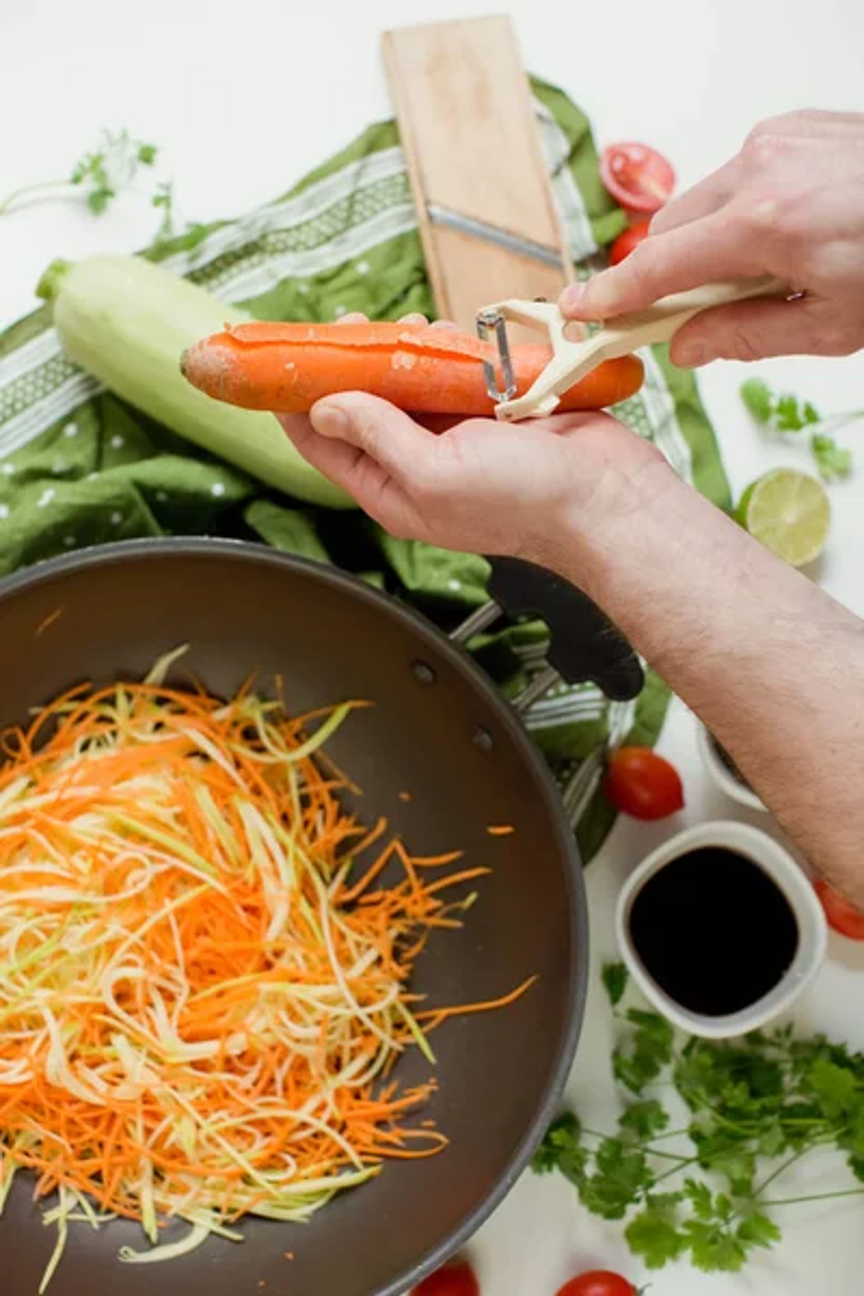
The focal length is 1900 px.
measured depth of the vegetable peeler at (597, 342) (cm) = 74.6
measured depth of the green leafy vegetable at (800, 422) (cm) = 101.6
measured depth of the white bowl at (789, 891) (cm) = 92.1
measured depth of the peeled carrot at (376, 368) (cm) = 78.8
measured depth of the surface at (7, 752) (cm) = 92.4
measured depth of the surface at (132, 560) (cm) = 85.8
